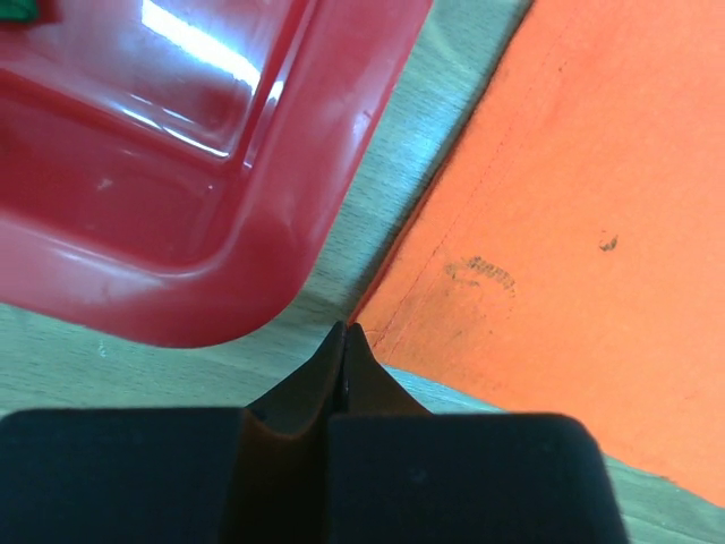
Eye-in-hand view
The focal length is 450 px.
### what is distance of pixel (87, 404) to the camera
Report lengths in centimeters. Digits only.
15.2

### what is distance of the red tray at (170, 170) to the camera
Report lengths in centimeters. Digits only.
12.5

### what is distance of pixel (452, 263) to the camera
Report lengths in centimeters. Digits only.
15.7

